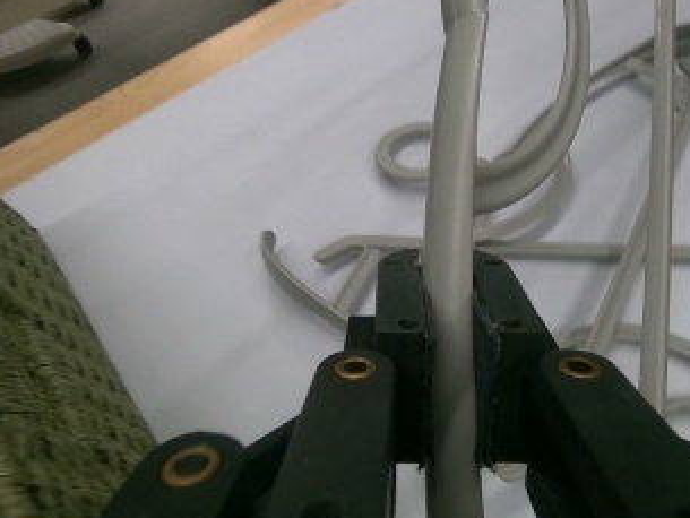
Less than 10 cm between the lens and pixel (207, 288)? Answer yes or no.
No.
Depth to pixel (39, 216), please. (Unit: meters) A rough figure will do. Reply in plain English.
The camera is separated from pixel (39, 216) by 0.38 m.
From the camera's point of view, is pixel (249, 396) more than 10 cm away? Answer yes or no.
Yes.
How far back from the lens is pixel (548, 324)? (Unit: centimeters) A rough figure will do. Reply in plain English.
In this image, the depth of pixel (548, 324) is roughly 26 cm.
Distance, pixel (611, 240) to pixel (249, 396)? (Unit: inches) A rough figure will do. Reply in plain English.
The straight-line distance between pixel (611, 240) and pixel (249, 396) is 9 in.
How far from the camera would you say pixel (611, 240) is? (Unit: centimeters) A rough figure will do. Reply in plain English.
Seen from the camera, pixel (611, 240) lies at a depth of 29 cm.
